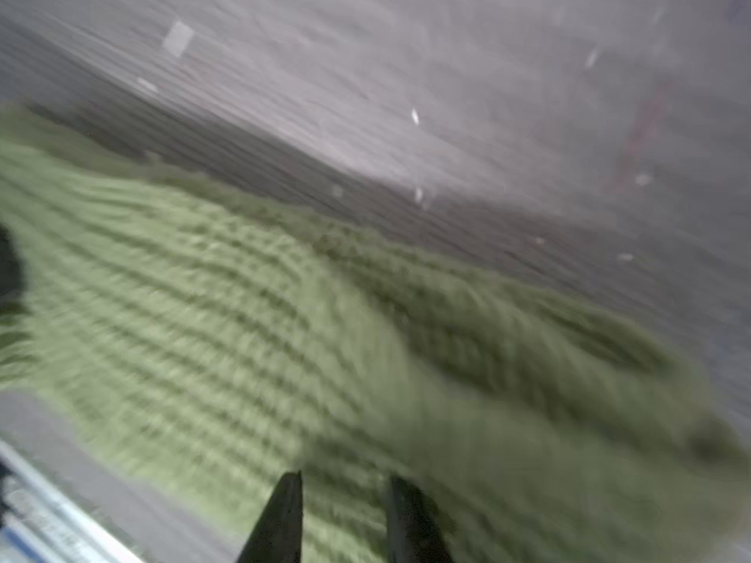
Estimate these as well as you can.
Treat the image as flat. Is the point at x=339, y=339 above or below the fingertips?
above
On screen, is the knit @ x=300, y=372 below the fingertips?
no
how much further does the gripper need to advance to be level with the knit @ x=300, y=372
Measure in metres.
0.016m
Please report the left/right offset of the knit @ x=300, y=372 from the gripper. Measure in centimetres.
left: 1.6cm
